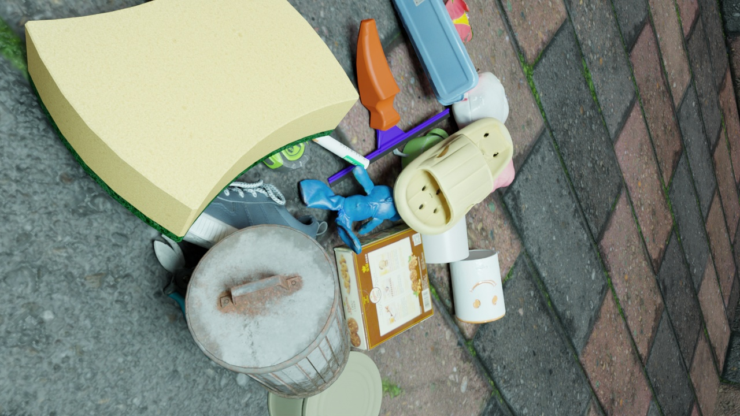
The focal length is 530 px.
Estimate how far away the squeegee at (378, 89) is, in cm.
73.8
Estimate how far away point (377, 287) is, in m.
0.740
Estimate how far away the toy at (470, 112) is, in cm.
89.1
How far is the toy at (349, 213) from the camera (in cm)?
71.0
